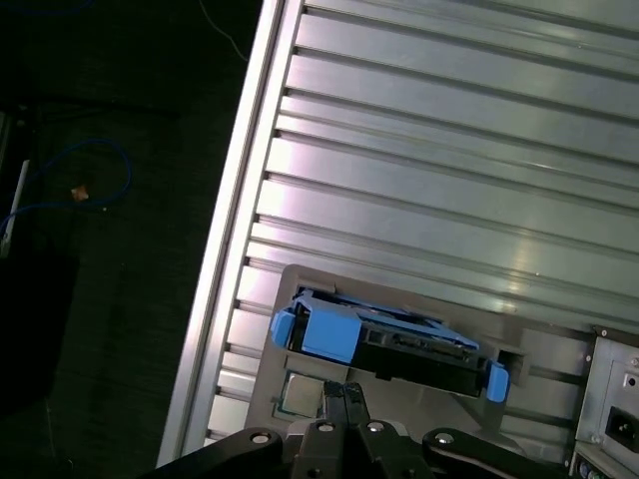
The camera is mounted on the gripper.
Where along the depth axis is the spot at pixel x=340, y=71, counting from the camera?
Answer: 36.0 centimeters.
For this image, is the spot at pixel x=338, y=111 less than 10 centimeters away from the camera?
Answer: no
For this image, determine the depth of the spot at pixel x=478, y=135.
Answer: The camera is 35.7 centimeters from the spot at pixel x=478, y=135.
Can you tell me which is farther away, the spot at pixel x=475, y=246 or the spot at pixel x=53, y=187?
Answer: My answer is the spot at pixel x=53, y=187.
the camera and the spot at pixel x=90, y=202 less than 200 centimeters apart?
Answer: yes
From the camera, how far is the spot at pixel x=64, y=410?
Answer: Depth: 116.7 centimeters.
